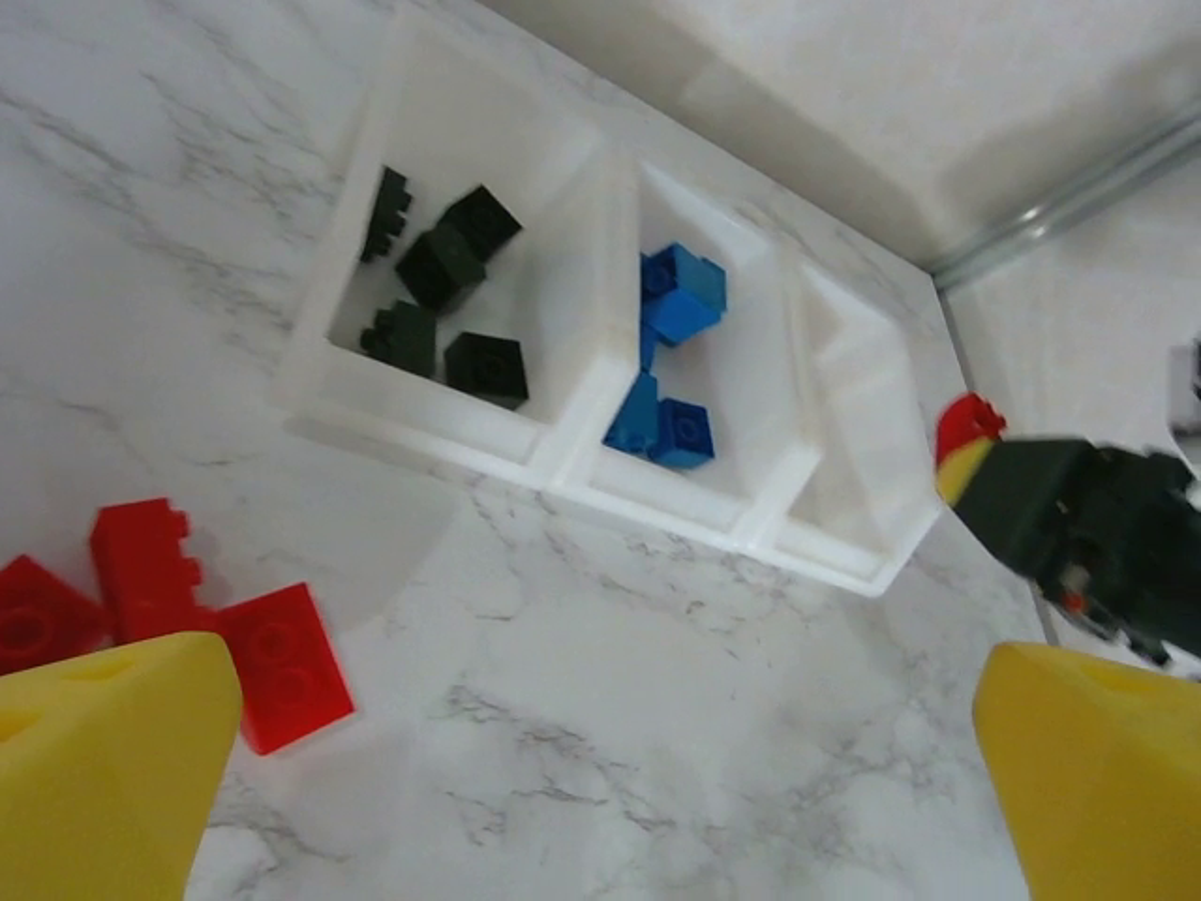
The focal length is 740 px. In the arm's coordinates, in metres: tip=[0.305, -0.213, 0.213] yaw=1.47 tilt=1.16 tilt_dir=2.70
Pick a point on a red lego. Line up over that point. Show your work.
Red lego: at (293, 689)
Where the gripper would land: (222, 784)
Error right in the picture: about 0.010 m
Error up in the picture: about 0.027 m
Picture right, in the arm's axes = (cos(yaw), sin(yaw)) = (cos(1.47), sin(1.47)) = (0.101, 0.995)
Picture up, in the arm's axes = (-sin(yaw), cos(yaw)) = (-0.995, 0.101)
Move = error right * picture right + error up * picture up = 0.010 * (0.101, 0.995) + 0.027 * (-0.995, 0.101) = (-0.026, 0.013) m
New position = tip + move = (0.305, -0.213) + (-0.026, 0.013) = (0.279, -0.200) m
Distance to move = sqrt((-0.026)^2 + 0.013^2) = 0.029 m
Already lined up (within 0.02 m)? 0.029 >= 0.02, so no
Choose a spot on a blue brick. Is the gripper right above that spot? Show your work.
Blue brick: at (685, 440)
Where the gripper would land: (222, 784)
Error right in the picture: about 0.183 m
Error up in the picture: about 0.182 m
Picture right, in the arm's axes = (cos(yaw), sin(yaw)) = (cos(1.47), sin(1.47)) = (0.101, 0.995)
Picture up, in the arm's axes = (-sin(yaw), cos(yaw)) = (-0.995, 0.101)
Move = error right * picture right + error up * picture up = 0.183 * (0.101, 0.995) + 0.182 * (-0.995, 0.101) = (-0.163, 0.200) m
New position = tip + move = (0.305, -0.213) + (-0.163, 0.200) = (0.142, -0.013) m
Distance to move = sqrt((-0.163)^2 + 0.200^2) = 0.258 m
Lined up (within 0.02 m)? 0.258 >= 0.02, so no
